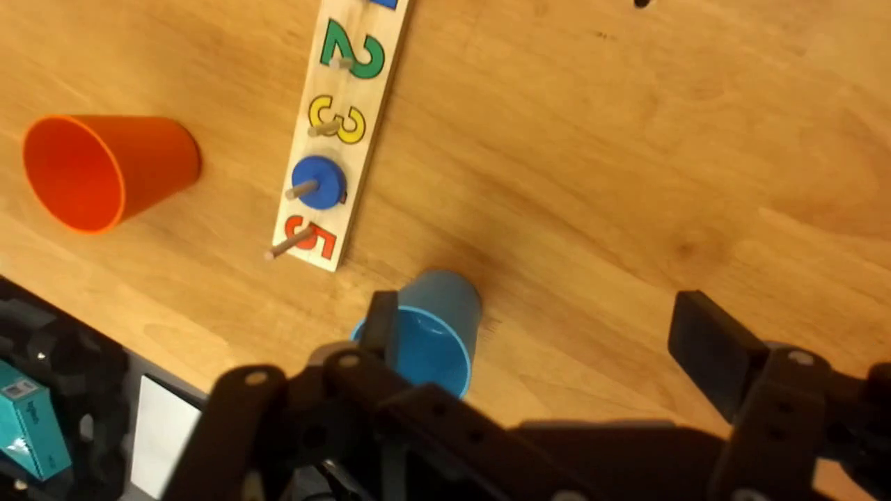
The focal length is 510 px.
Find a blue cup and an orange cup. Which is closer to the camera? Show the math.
Blue cup: at (440, 307), depth ~ 30.7 cm
Orange cup: at (75, 164), depth ~ 36.1 cm
Comparison: 30.7 < 36.1
Answer: blue cup
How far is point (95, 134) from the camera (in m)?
0.313
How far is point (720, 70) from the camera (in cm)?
28.8
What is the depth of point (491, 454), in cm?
7.8
